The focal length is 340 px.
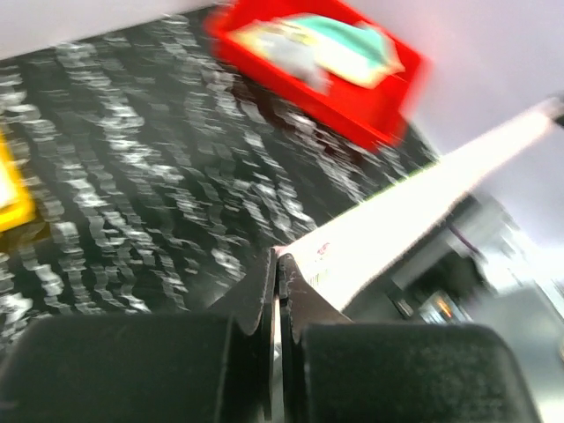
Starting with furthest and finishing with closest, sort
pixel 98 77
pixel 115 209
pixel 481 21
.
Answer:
pixel 481 21, pixel 98 77, pixel 115 209

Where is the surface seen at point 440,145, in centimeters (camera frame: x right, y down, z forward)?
(39.1, -17.2, 85.1)

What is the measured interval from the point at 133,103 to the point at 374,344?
0.723m

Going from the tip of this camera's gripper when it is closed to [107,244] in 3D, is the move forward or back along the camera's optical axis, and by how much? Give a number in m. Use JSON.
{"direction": "forward", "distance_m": 0.413}

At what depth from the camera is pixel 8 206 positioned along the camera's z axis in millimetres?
512

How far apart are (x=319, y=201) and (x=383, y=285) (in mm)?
212

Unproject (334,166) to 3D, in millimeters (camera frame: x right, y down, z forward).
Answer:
(110, -103, 739)

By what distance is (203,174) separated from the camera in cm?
64.8

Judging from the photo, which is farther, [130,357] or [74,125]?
[74,125]

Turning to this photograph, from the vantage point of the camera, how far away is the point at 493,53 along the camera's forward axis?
707 mm

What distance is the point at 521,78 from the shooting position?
0.689m

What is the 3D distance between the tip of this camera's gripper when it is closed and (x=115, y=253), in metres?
0.498

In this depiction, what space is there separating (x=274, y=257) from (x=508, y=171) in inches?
33.63

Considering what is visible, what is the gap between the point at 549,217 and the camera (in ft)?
2.528

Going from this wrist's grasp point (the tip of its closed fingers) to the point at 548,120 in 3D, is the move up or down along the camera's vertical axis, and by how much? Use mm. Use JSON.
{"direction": "up", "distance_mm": 84}

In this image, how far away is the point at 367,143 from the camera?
745 millimetres

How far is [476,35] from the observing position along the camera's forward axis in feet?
2.348

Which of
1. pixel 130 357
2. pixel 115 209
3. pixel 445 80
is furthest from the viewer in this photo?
pixel 445 80

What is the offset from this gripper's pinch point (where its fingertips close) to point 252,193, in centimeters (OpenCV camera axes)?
(-5.8, -6.0, 51.6)

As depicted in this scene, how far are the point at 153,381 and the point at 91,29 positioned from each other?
0.816 metres

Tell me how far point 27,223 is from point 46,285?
4.13 inches

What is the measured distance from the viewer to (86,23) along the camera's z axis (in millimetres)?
643

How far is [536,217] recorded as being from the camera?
0.793 m

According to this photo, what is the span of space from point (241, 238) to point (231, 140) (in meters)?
0.202

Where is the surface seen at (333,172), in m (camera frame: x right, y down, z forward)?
(0.107, -0.091, 0.735)

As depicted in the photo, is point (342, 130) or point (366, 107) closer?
point (342, 130)

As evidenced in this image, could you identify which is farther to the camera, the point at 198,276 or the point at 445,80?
the point at 445,80
